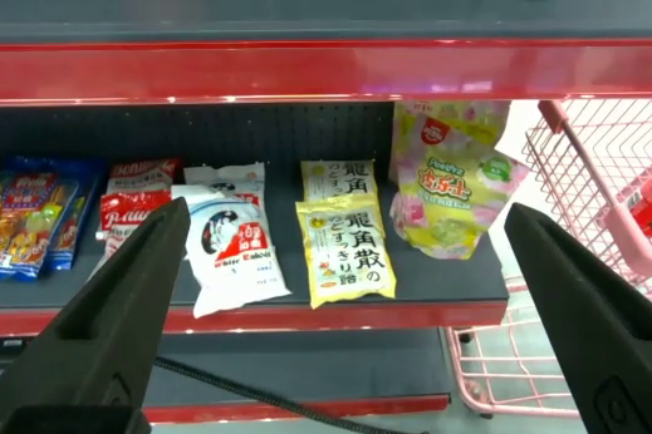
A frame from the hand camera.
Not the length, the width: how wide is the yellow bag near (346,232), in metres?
Approx. 0.123 metres
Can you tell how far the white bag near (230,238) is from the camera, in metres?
Approx. 0.595 metres
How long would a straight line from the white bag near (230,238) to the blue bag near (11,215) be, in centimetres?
Approx. 36.3 centimetres
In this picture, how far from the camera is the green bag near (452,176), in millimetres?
Approx. 551 millimetres
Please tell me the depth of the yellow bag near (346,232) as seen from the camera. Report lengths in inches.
Approx. 25.2 inches
